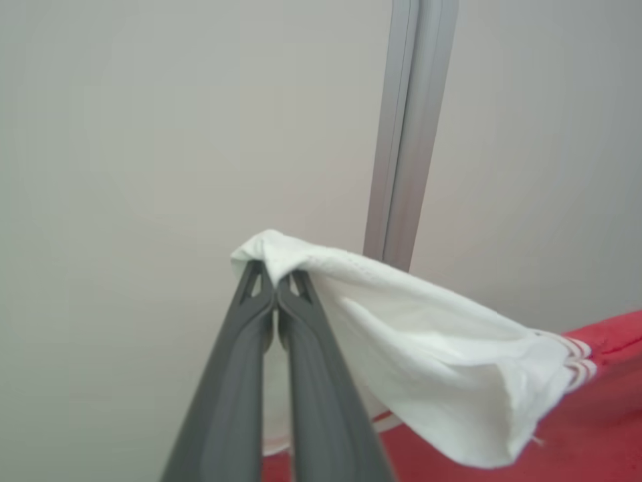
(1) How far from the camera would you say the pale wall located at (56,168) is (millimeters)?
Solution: about 286 mm
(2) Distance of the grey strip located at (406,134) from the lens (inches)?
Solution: about 14.3 in
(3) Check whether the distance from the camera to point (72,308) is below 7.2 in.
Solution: no
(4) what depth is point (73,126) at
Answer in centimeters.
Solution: about 27.7 cm
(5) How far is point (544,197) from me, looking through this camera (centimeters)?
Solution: about 43.4 cm
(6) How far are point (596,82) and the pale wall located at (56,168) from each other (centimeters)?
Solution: about 59.5 cm
